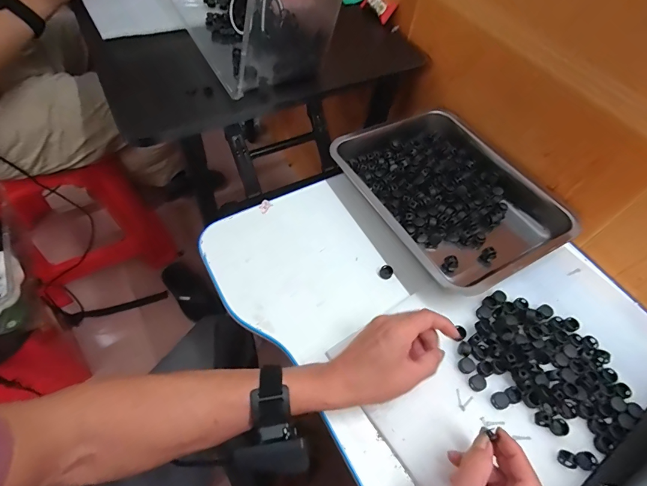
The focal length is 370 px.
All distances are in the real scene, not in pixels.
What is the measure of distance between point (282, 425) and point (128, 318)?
96.0 cm

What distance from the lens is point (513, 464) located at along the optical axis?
31.5cm

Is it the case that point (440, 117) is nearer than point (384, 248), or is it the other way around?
point (384, 248)

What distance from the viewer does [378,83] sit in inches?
24.22

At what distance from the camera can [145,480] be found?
1.511 feet

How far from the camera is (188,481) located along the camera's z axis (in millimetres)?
494

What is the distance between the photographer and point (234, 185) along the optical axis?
4.590ft

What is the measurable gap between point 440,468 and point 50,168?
0.910 m

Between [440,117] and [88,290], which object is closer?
[440,117]

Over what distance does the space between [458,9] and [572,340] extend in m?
0.522

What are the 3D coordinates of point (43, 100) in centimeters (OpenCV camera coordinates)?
(-53.5, -27.2, 70.2)

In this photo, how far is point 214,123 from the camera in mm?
522

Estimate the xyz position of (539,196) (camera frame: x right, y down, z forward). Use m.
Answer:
(0.306, -0.066, 0.521)

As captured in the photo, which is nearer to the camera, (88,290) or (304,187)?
(304,187)

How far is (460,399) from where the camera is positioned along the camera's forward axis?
404mm

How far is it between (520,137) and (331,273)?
0.373 metres

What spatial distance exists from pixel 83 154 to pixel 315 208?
0.584 meters

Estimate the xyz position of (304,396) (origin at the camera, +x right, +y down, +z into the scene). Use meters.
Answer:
(-0.018, 0.146, 0.349)

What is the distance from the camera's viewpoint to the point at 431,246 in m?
0.526

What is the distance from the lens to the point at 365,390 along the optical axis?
0.354m

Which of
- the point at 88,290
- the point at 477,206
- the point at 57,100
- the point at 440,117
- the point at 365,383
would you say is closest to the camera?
the point at 365,383

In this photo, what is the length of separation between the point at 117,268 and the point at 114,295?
0.295 feet

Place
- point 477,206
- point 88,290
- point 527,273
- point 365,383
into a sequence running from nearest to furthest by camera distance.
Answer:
point 365,383 → point 527,273 → point 477,206 → point 88,290
